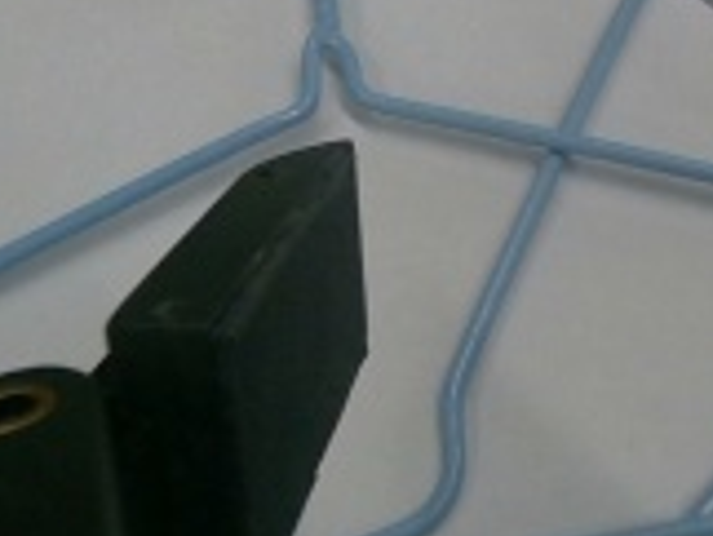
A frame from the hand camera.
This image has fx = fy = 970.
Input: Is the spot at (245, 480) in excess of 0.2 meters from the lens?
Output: No.
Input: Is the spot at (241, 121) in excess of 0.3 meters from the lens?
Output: No.
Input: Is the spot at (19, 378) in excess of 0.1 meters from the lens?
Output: No.
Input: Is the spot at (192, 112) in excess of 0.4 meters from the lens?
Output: No.
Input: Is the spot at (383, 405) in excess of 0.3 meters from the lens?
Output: No.
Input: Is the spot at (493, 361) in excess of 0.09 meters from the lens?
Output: Yes.
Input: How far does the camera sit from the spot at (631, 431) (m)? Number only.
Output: 0.184
